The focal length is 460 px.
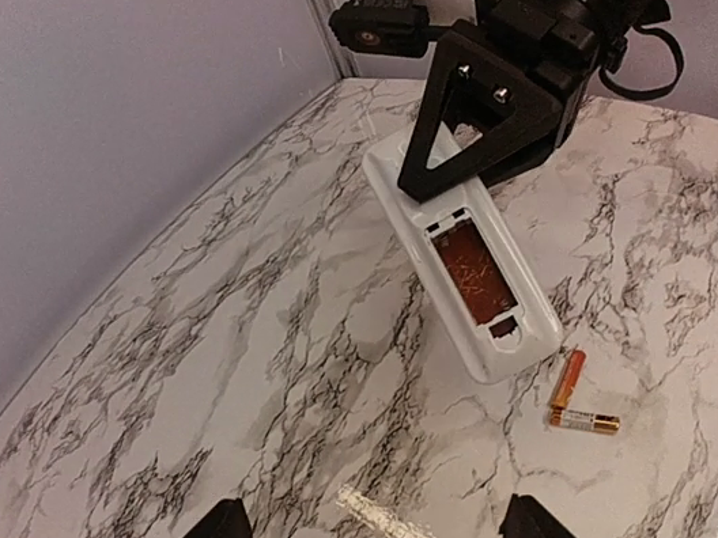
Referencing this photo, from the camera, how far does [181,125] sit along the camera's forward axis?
60.2 cm

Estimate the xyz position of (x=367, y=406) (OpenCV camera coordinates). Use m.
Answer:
(0.006, 0.096, 0.310)

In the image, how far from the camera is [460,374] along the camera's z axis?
30.5 cm

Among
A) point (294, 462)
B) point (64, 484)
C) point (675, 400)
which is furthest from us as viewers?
point (64, 484)

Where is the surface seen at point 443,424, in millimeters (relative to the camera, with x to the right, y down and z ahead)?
(55, 101, 283)

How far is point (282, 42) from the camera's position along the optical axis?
682 mm

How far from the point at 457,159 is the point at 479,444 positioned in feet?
0.573

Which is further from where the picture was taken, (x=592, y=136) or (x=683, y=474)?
(x=592, y=136)

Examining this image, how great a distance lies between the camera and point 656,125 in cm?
41.7

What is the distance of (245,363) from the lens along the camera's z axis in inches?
14.76

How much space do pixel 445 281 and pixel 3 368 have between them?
0.592 meters

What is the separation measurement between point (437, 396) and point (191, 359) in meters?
0.232

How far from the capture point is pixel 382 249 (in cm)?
41.7

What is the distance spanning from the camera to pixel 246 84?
0.662 meters

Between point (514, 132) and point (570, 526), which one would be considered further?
point (570, 526)

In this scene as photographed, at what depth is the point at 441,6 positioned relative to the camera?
21.4cm

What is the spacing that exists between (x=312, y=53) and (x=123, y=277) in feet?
1.576

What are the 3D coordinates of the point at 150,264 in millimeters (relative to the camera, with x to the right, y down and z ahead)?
(-263, -7, 540)

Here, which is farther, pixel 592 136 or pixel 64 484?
pixel 592 136

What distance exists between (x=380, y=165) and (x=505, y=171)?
0.214ft

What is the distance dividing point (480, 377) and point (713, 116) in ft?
1.543

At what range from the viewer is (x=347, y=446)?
294mm

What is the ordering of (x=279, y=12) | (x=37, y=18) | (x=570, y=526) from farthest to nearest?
(x=279, y=12) > (x=37, y=18) > (x=570, y=526)
